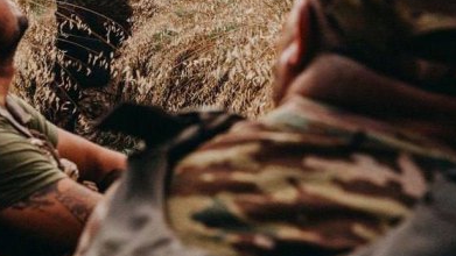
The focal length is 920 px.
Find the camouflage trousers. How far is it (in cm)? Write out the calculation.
Location: (81, 97)
Opposite edges: (61, 54), (93, 130)
Size in the image = sqrt((93 - 61)**2 + (130 - 54)**2) = 82 px
True size ~ 44.1 cm
Distance = focal length * true size / size in the image = 920 * 44.1 / 82 = 494.8 cm
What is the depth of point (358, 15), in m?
1.680
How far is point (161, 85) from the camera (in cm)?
438.1
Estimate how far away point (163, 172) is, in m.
1.740
